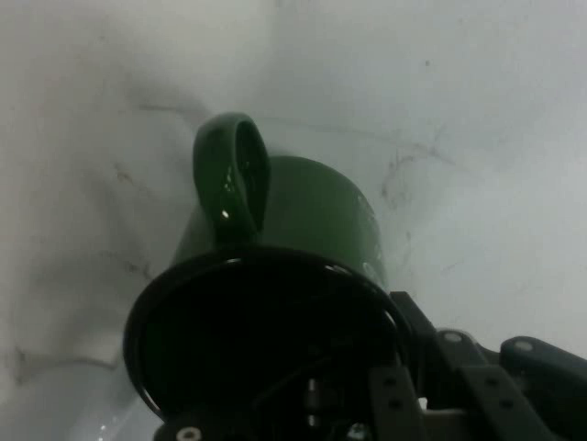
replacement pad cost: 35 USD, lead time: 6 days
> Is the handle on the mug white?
No, the mug's handle is green.
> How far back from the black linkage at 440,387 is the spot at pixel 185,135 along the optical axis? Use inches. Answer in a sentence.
The additional distance from the camera to the spot at pixel 185,135, beyond the black linkage at 440,387, is 5.3 inches.
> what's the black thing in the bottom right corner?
Part of the robot gripper
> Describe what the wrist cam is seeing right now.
A glossy green mug with a dark rim is on a white surface with scuffs and smudges. Its open end faces the camera, and black gripper parts with visible screws cover the bottom and lower right of the view.
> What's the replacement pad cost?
The replacement pad costs 35 USD.
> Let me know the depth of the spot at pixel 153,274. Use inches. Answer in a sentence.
The spot at pixel 153,274 has a depth from the camera of 11.3 inches.
